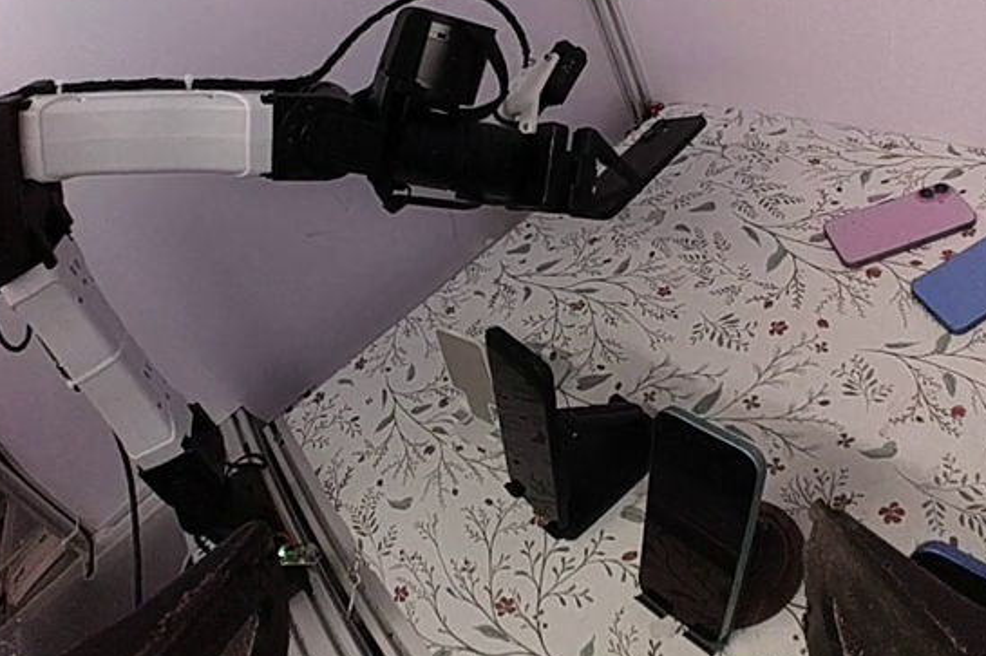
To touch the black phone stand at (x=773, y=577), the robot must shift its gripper 14.7 cm right, 23.8 cm down and 14.3 cm forward.
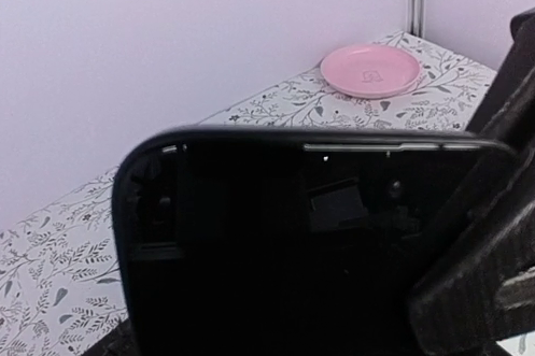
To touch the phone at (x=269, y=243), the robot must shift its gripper 0.4 cm left, 5.1 cm up and 1.9 cm back.
